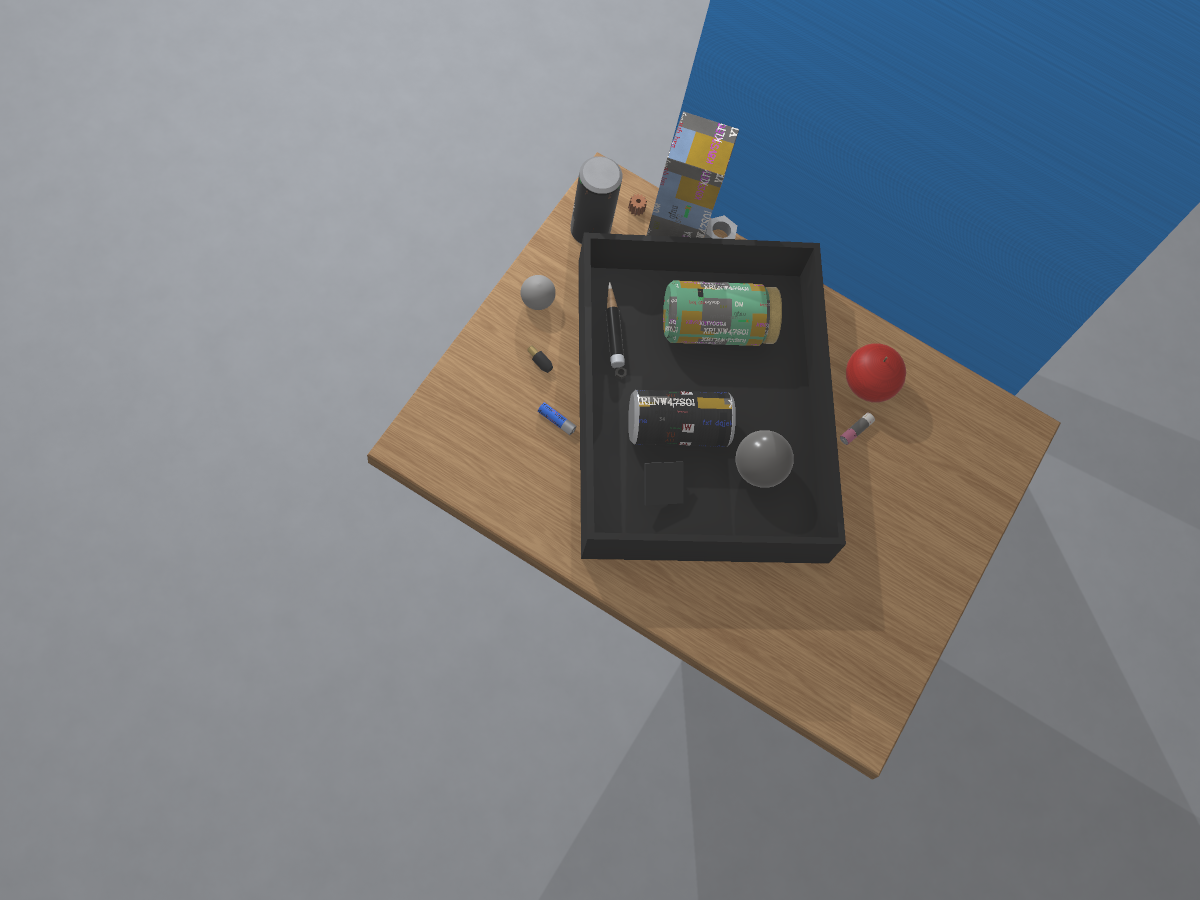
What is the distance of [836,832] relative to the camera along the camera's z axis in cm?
214.6

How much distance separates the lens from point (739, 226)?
237.8cm

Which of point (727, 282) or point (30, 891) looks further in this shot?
point (30, 891)

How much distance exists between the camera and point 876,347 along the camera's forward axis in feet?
5.470

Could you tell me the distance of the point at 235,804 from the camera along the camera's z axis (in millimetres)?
2063

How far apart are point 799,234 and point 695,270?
0.611 metres

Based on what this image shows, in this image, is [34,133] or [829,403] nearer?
[829,403]

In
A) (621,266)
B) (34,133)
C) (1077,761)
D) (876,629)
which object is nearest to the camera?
(876,629)

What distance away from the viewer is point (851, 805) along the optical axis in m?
2.165

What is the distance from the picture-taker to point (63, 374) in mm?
2295

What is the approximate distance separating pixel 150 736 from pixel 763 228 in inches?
51.66

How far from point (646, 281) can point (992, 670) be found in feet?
3.292

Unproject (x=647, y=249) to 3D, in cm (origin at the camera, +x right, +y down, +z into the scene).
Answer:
(6.0, -25.3, 169.4)

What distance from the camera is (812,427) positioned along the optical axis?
5.518 feet

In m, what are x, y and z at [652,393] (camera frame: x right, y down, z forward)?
(0.063, -0.068, 1.611)

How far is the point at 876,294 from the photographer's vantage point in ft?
7.607

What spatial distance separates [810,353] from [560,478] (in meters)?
0.359
